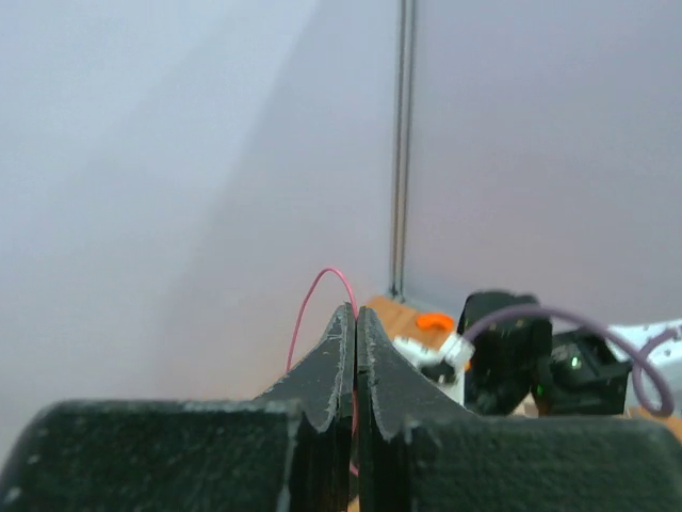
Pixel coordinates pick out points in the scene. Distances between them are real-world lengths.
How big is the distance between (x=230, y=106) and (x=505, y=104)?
0.524m

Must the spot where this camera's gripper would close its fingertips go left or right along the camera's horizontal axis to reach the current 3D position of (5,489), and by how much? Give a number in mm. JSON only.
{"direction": "left", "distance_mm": 27}

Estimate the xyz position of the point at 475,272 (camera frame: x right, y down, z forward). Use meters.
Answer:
(0.320, 0.039, 1.080)

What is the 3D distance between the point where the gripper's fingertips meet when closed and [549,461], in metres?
0.119

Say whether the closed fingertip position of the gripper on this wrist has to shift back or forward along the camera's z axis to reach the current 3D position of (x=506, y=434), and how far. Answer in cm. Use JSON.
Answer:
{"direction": "back", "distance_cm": 11.7}

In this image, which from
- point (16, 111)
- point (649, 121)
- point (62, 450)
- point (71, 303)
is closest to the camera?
point (62, 450)

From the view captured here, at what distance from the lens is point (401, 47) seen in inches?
37.49

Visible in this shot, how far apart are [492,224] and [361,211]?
0.290m

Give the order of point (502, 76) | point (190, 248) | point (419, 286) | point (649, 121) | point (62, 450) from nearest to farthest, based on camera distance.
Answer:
1. point (62, 450)
2. point (190, 248)
3. point (649, 121)
4. point (502, 76)
5. point (419, 286)

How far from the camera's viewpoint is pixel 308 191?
0.865 meters

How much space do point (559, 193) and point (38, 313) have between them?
0.870 metres

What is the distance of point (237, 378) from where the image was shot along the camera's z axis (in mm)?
856

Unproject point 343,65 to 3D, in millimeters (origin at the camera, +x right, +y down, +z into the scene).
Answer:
(5, -348, 843)

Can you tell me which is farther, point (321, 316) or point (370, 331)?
point (321, 316)

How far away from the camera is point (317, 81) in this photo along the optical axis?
802 mm

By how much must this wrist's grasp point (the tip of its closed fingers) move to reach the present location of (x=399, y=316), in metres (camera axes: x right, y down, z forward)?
(0.138, 0.128, 0.971)

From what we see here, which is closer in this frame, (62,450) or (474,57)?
(62,450)

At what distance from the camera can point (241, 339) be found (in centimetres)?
83.6

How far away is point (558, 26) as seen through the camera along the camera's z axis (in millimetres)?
766

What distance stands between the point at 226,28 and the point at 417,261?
2.373ft

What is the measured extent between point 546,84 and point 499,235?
1.058 feet

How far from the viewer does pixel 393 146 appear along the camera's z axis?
1053 mm

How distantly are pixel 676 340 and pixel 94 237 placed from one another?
640mm

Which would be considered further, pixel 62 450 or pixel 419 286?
pixel 419 286

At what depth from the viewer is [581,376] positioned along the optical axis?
39.3 centimetres

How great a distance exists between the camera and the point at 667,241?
79.7 centimetres

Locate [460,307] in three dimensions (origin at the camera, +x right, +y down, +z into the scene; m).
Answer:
(0.303, 0.131, 1.151)
